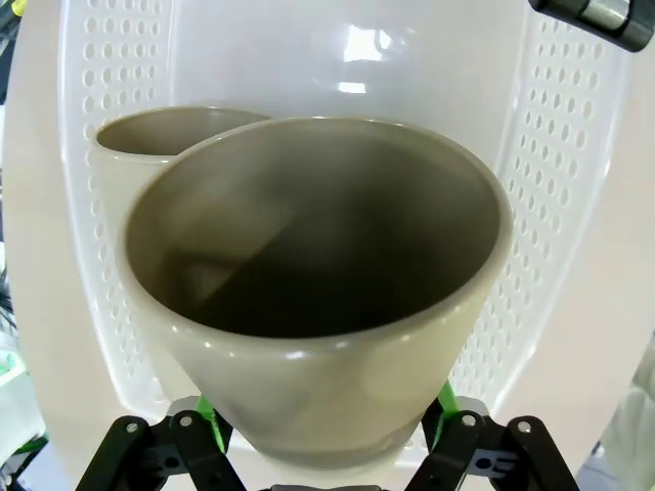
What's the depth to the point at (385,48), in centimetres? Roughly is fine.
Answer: I'd estimate 19cm.
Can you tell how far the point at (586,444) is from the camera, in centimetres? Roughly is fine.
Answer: Looks like 27cm.
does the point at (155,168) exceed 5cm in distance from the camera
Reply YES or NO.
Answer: YES
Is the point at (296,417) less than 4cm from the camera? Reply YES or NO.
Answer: NO
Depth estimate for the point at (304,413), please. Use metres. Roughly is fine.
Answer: Approximately 0.07m.
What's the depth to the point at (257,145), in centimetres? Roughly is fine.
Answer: 11cm, roughly.
